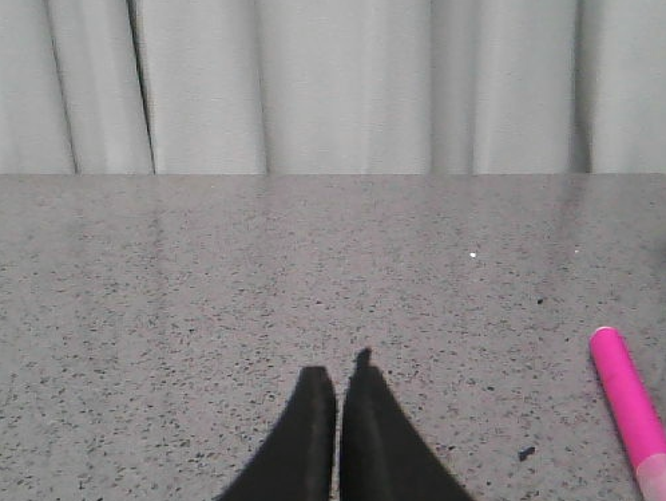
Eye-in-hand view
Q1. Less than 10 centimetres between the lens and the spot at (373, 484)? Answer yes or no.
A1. Yes.

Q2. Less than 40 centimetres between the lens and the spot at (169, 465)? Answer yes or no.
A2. Yes.

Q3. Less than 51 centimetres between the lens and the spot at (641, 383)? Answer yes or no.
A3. Yes.

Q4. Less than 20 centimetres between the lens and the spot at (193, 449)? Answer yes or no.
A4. No.

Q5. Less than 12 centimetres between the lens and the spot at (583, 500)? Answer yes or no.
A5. No.

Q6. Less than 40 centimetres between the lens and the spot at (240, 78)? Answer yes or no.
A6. No.

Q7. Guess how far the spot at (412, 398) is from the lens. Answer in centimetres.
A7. 29.3 centimetres.

